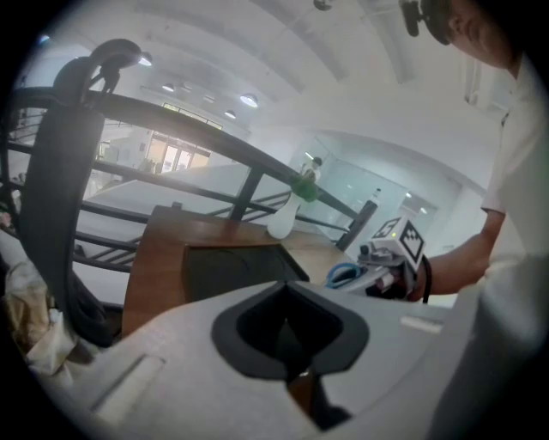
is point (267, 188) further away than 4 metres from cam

no

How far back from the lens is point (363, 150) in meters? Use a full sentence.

From where the picture was taken, point (363, 150) is about 3.34 metres away.

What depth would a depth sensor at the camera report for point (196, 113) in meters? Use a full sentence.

As far as I can tell, point (196, 113) is 4.30 metres from the camera.

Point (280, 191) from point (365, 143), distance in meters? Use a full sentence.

The estimated distance from point (365, 143) to point (280, 191) is 1.79 metres.

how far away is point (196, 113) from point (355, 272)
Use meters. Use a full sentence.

Measured in 3D, the distance from point (355, 272) to point (196, 113) is 7.47 metres.

